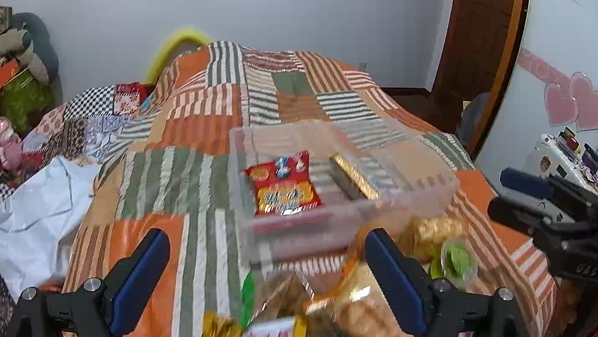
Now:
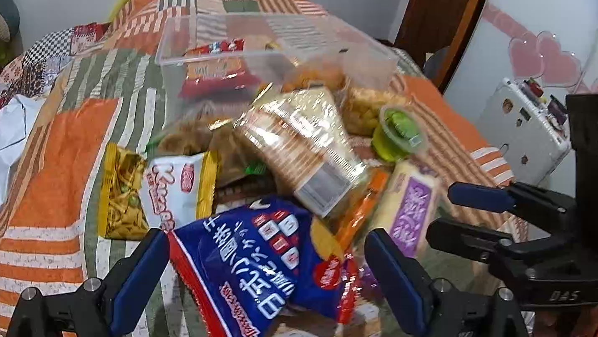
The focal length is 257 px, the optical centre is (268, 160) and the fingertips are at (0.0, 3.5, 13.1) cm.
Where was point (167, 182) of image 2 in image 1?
out of view
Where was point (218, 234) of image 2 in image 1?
out of view
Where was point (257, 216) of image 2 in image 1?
out of view
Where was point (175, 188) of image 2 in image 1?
out of view
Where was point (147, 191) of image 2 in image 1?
out of view
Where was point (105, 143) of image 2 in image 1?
[180, 274]
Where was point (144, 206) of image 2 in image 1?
out of view
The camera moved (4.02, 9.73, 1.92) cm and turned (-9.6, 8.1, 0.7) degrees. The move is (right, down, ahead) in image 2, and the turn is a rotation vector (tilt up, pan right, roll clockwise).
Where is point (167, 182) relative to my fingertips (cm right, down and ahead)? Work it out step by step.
Match in image 1: out of view, so can't triangulate
Estimated depth: about 15.6 cm
Right of the camera: about -6.4 cm
Down from the camera: about 1.4 cm
From the fingertips = (right, down, depth) - fingertips = (-6.4, 1.4, 15.6) - (0.0, 3.5, 13.1) = (-6.4, -2.1, 2.5) cm
Would closing now pinch that exact spot? no
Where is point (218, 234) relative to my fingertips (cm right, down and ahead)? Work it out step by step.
Match in image 1: out of view, so can't triangulate
Estimated depth: about 12.2 cm
Right of the camera: about -2.4 cm
Down from the camera: about 3.7 cm
From the fingertips = (right, down, depth) - fingertips = (-2.4, 3.7, 12.2) - (0.0, 3.5, 13.1) = (-2.4, 0.2, -0.9) cm
Would closing now pinch that exact spot? maybe
